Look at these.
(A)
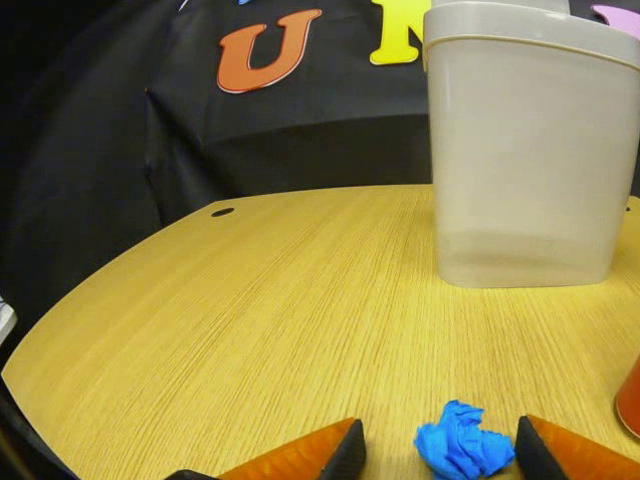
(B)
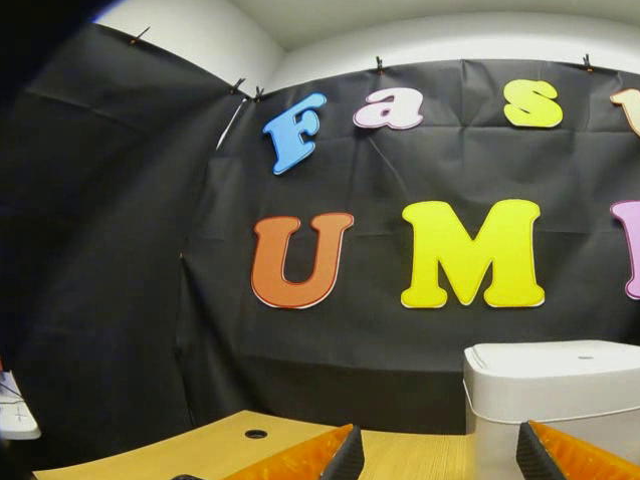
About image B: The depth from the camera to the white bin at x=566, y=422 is 5.5 inches.
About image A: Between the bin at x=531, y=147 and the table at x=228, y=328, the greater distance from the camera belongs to the table.
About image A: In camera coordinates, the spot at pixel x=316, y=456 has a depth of 4.0 inches.
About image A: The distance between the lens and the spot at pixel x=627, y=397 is 3.3 inches.
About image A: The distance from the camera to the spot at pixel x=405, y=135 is 24.9 inches.
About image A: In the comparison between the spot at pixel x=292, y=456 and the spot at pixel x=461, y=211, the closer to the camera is the spot at pixel x=292, y=456.
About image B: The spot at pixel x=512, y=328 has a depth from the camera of 22.3 inches.
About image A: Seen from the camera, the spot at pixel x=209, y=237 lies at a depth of 20.8 inches.
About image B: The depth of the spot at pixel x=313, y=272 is 32.6 inches.
